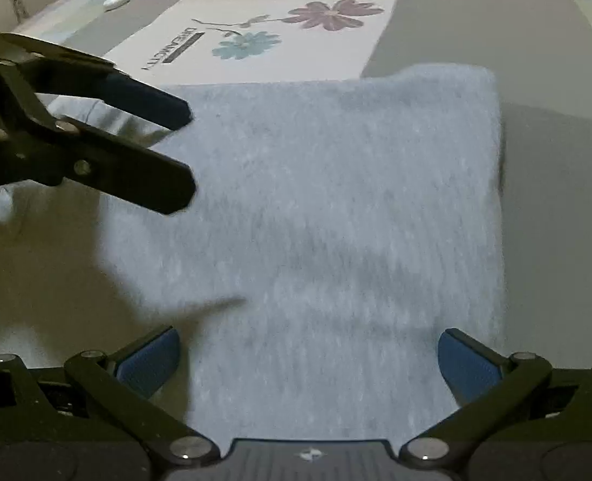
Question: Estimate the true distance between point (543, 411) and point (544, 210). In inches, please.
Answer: 5.9 in

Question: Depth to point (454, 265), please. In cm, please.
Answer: 16.0 cm

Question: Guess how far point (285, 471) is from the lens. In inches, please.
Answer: 2.1 in

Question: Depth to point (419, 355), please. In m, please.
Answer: 0.143 m

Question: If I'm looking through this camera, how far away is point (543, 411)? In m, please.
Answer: 0.073 m

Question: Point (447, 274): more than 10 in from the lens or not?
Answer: nope

